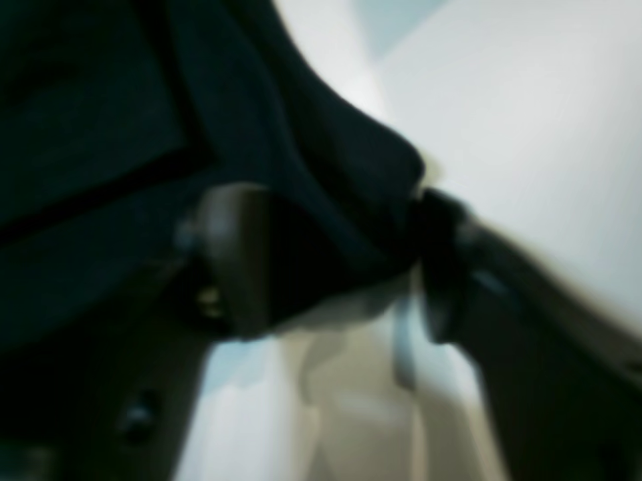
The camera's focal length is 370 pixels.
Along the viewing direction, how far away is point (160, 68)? 13 cm
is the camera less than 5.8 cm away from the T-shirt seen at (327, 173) no
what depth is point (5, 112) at 13 cm
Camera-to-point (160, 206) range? 12 cm
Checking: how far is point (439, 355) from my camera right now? 11 cm
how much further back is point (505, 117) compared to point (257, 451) 2 cm
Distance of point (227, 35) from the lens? 12 cm
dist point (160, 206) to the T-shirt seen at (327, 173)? 6 cm
